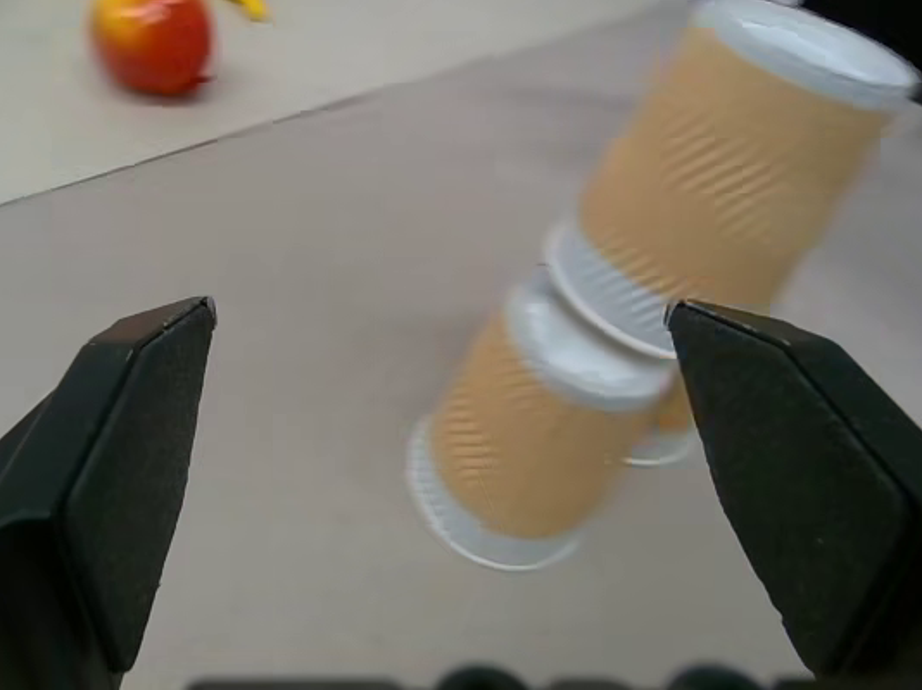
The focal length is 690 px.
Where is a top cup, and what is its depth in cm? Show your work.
Position in the image: (729, 164)
Endpoints: (618, 339), (825, 21)
Apparent span = sqrt((825 - 618)^2 + (339 - 21)^2) = 379 px
Real span: about 9.3 cm
Distance from the camera = focal length * real span / apparent span = 690 * 9.3 / 379 = 16.9 cm
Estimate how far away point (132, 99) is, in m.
0.380
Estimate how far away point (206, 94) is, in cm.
40.1
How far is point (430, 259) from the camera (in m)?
0.336
